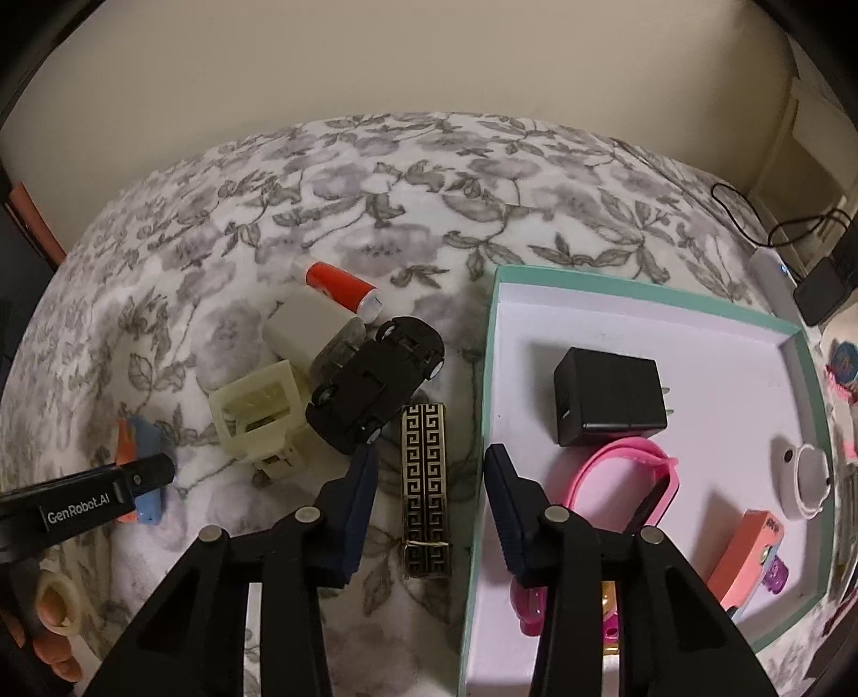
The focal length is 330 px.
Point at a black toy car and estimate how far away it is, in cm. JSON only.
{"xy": [349, 407], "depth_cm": 14.1}
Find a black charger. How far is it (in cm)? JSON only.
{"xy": [609, 398], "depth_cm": 13.0}
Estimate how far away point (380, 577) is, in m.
0.13
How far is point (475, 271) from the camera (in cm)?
20.4
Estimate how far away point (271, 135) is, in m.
0.36
